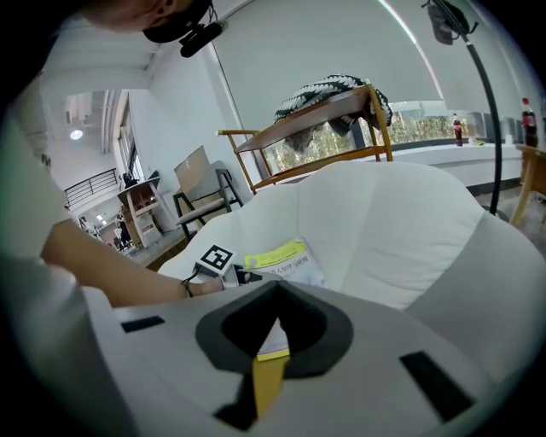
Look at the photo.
In camera coordinates, the surface at [303, 103] has a depth of 362mm.
Measured from the camera, the book @ [286, 261] is 345mm away.
From the viewpoint of this photo, the surface at [359, 140] is 795mm away.
The distance from the camera to the wooden rack @ [341, 115] is 540mm.
Of the surface at [319, 126] and the surface at [205, 144], the lower depth value goes to the surface at [319, 126].
